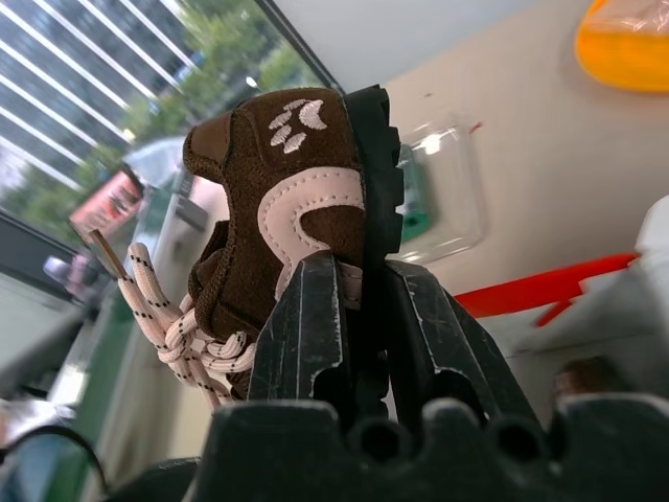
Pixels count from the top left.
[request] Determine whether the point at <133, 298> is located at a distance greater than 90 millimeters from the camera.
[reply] Yes.
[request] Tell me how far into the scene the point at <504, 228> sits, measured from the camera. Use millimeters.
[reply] Approx. 323 millimeters.
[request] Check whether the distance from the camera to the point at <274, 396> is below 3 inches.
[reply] Yes.
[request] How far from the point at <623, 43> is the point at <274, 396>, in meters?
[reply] Approx. 0.399 meters.
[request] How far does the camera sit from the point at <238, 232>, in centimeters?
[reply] Approx. 11.3 centimeters.
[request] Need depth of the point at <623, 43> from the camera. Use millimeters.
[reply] Approx. 322 millimeters.
